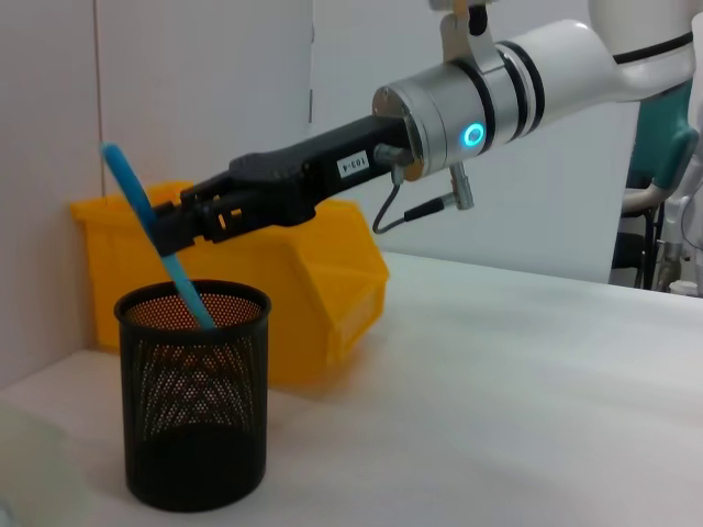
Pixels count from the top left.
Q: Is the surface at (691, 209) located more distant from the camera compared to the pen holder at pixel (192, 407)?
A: Yes.
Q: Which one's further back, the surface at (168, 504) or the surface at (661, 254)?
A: surface at (661, 254)
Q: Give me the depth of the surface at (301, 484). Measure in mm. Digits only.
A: 385
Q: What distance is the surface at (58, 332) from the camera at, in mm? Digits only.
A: 521
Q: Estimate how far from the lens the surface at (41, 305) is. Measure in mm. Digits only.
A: 500
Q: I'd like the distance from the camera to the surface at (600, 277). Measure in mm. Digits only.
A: 821
